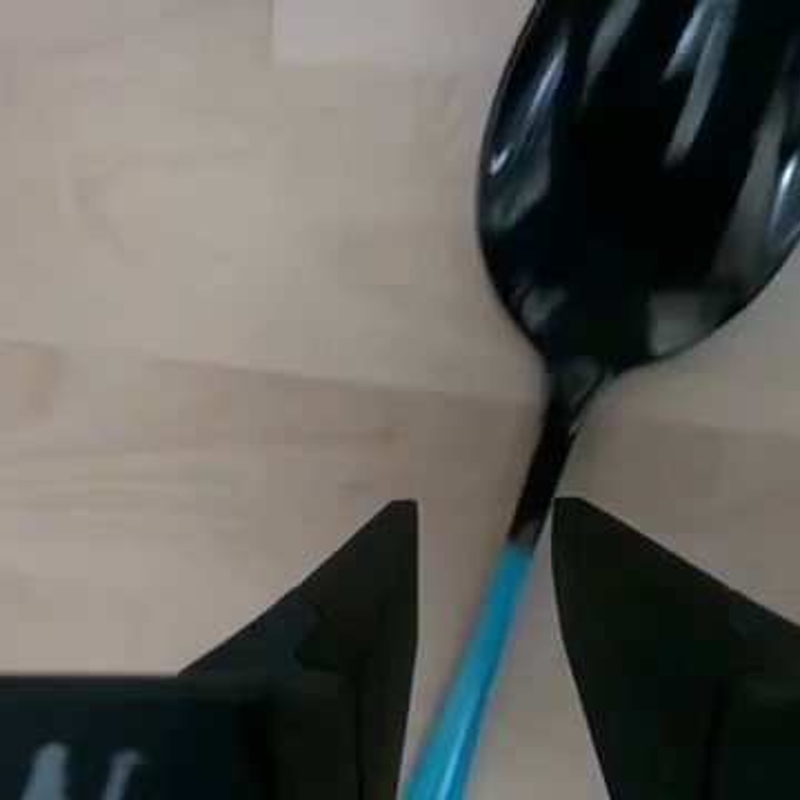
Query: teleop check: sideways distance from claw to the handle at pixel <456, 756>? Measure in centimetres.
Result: 0.2 centimeters left to line up with the handle at pixel <456, 756>.
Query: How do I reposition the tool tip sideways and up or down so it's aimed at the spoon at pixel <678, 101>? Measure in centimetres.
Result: That's 2.2 centimeters right and 5.9 centimeters up.
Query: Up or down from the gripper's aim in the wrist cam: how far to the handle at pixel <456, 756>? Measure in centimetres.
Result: I'd say 5.2 centimeters down.
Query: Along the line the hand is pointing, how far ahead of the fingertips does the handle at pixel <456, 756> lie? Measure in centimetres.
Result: 0.5 centimeters along the approach axis.
